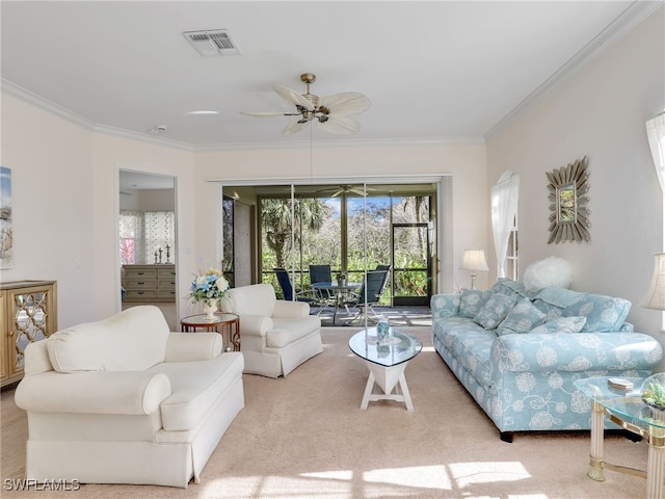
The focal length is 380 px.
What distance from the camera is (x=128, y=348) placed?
2.42 meters

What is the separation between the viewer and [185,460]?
199 cm

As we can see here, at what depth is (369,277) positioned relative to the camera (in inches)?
233

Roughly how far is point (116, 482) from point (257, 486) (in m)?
0.76

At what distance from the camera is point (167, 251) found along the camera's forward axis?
9.40 meters

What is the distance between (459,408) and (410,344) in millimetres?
615

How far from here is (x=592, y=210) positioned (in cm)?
318

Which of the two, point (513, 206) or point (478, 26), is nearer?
point (478, 26)

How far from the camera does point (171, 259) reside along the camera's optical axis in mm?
9461

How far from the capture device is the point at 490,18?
268 cm

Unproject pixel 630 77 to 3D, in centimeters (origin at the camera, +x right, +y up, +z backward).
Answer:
(213, 123, -272)

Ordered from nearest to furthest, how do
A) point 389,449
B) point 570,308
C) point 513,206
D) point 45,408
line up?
1. point 45,408
2. point 389,449
3. point 570,308
4. point 513,206

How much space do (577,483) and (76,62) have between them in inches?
185

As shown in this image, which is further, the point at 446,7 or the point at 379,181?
the point at 379,181

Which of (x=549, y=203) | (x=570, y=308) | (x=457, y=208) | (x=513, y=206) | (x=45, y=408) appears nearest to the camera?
(x=45, y=408)

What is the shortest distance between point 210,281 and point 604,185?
347 cm

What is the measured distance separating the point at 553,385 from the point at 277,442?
182 centimetres

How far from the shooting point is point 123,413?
1935 mm

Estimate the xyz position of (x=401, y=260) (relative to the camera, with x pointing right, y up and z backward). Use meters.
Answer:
(1.12, -0.18, -6.16)

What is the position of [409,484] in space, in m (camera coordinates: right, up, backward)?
(0.42, -1.26, -2.04)

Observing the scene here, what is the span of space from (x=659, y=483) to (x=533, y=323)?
4.98ft

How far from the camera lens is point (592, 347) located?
2.37 m

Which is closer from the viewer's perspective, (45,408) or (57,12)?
(45,408)
